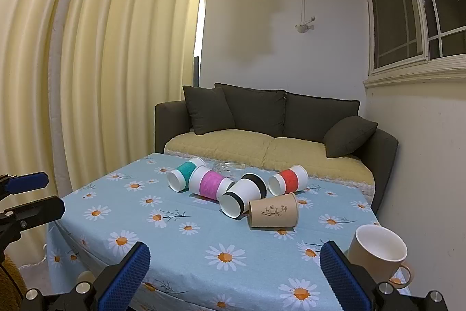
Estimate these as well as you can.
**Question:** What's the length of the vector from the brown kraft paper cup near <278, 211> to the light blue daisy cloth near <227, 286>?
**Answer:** 16.9 centimetres

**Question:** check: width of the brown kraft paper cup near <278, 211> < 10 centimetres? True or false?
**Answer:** true

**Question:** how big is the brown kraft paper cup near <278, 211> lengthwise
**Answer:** 9.1 centimetres

